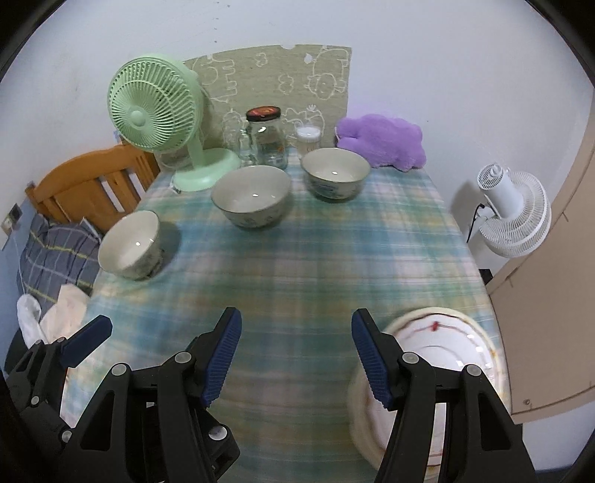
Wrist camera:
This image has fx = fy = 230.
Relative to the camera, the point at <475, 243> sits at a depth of 84.9 cm.
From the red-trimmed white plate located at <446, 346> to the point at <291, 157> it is 50.2 cm.
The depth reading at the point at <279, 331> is 27.4 cm.
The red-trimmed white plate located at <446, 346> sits 21.7 cm from the camera.
